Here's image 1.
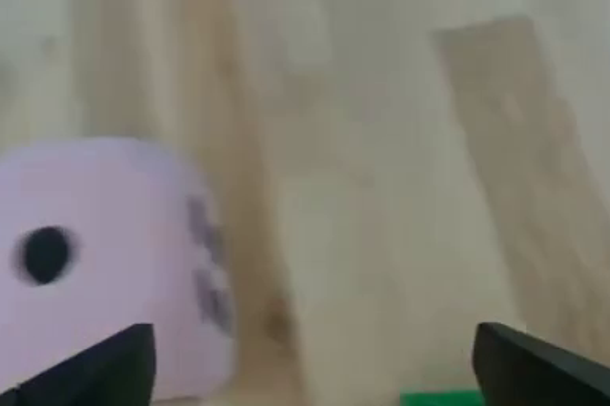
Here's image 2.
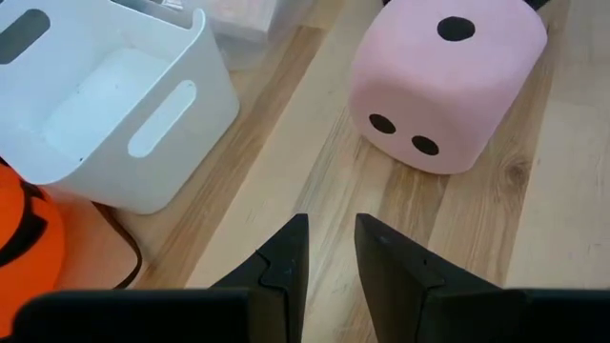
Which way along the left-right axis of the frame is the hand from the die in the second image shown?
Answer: left
